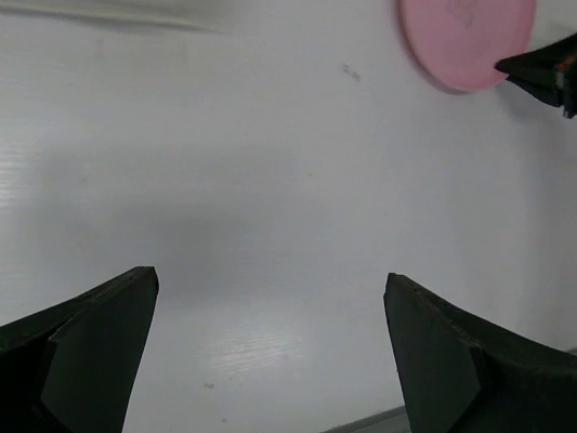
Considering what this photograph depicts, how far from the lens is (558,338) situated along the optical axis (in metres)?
0.68

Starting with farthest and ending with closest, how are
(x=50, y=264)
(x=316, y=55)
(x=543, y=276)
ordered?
(x=543, y=276) > (x=316, y=55) > (x=50, y=264)

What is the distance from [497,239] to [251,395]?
0.39 meters

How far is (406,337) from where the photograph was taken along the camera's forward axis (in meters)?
0.12

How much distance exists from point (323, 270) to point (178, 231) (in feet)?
0.52

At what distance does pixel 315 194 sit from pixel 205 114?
13.4cm

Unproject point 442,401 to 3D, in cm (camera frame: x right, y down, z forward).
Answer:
(3.4, 4.1, 9.3)

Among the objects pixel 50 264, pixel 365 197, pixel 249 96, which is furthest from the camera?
pixel 365 197

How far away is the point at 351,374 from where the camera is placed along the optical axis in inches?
18.52

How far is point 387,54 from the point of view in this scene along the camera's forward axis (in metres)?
0.46

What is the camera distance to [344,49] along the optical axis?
436mm

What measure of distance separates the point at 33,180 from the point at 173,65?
5.58 inches

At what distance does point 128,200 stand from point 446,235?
37.8 centimetres

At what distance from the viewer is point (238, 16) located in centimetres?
37.8

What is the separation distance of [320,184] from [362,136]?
72mm

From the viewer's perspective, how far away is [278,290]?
41.7 centimetres

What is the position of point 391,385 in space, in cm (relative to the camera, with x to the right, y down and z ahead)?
(12.3, 20.4, 50.3)

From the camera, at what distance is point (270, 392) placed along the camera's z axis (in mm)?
420

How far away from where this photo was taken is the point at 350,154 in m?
0.45

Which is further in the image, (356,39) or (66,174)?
(356,39)

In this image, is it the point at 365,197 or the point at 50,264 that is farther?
the point at 365,197

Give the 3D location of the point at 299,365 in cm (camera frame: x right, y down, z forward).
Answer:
(1.1, 15.4, 43.5)

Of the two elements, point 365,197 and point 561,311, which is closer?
point 365,197
